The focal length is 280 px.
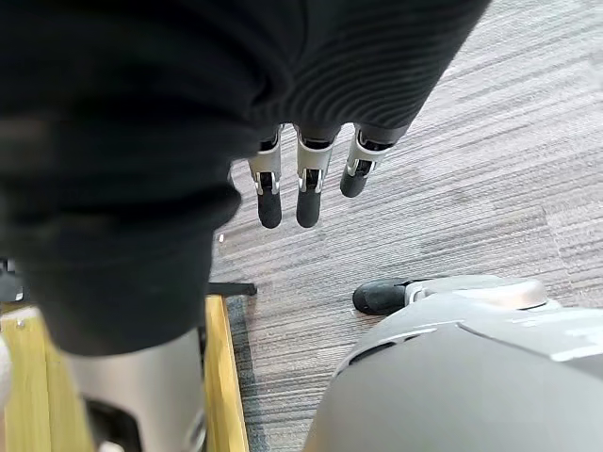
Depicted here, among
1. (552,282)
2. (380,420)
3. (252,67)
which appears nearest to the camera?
(252,67)

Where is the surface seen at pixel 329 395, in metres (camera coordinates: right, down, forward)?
(0.013, 0.059, 0.106)

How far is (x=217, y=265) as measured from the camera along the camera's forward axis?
2.182 feet

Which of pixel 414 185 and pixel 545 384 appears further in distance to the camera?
pixel 414 185

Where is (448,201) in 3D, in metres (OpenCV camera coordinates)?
(0.277, -0.062, 0.507)

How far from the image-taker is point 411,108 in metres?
0.090

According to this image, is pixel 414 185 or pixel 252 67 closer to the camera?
pixel 252 67

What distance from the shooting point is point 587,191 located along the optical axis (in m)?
0.437

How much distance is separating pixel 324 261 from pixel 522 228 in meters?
0.337

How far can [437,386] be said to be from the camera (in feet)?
0.249

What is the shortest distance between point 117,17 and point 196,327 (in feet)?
0.177

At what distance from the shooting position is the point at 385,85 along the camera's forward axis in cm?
7.3

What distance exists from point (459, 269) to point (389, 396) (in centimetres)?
48.1

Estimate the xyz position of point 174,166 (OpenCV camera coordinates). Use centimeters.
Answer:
(-2.0, -1.2, 4.7)

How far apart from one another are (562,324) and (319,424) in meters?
0.093

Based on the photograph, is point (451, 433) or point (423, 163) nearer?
point (451, 433)

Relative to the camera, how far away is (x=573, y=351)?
0.254ft

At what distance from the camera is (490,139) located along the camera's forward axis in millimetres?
495

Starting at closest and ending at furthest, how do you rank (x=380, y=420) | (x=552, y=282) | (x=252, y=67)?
(x=252, y=67), (x=380, y=420), (x=552, y=282)

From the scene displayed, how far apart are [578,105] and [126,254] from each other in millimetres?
674

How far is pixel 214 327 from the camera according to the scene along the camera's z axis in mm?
536

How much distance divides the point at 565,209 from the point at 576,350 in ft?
1.687

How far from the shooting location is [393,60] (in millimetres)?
64
